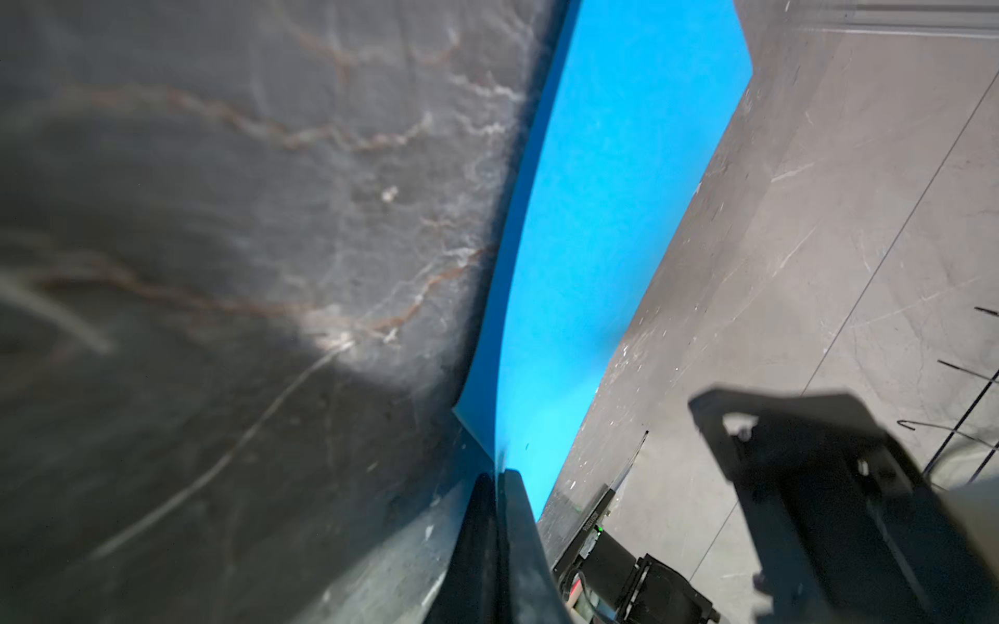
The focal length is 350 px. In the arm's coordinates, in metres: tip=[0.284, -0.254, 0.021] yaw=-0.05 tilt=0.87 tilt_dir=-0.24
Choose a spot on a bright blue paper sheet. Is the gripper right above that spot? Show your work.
Bright blue paper sheet: pixel (650, 74)
Going straight down, the gripper lands at: (466, 471)
Gap right in the picture ≈ 0.060 m
Gap up in the picture ≈ 0.088 m
Picture right, in the arm's axes = (cos(yaw), sin(yaw)) = (cos(-0.05), sin(-0.05)) = (0.999, -0.050)
Picture up, in the arm's axes = (-sin(yaw), cos(yaw)) = (0.050, 0.999)
Move = gap right * picture right + gap up * picture up = 0.060 * (0.999, -0.050) + 0.088 * (0.050, 0.999) = (0.064, 0.085) m
New position = tip + move = (0.284, -0.254) + (0.064, 0.085) = (0.348, -0.169) m
Length of the move = sqrt(0.064^2 + 0.085^2) = 0.106 m
Lined up (within 0.02 m)? 0.106 >= 0.02, so no
